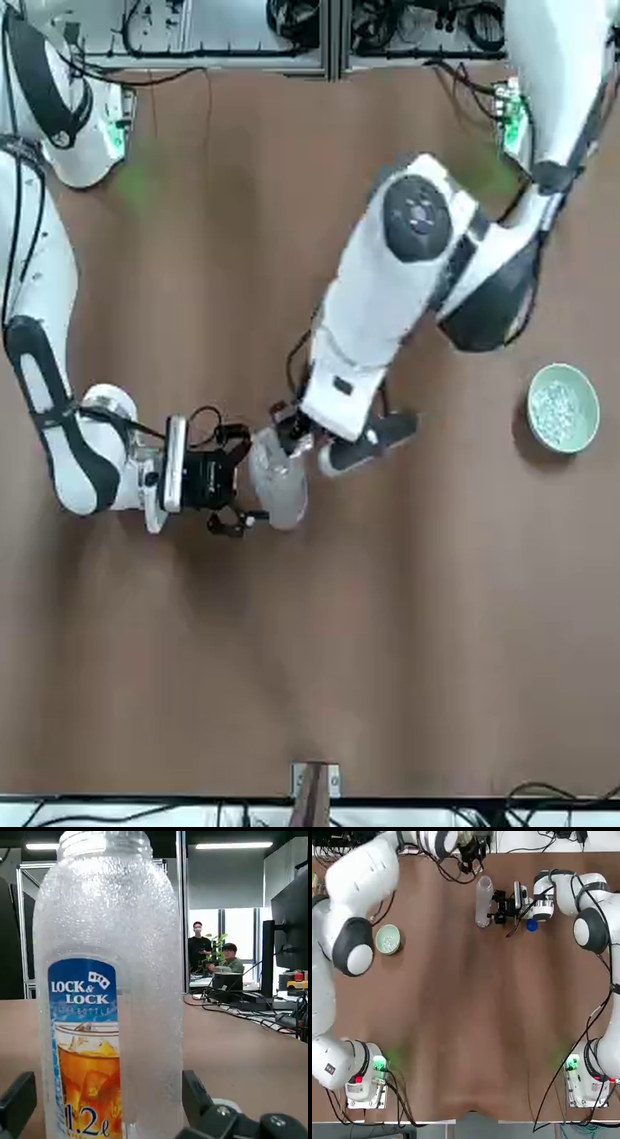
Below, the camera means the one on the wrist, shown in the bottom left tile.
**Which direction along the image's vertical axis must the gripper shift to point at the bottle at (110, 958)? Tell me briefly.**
Should be up.

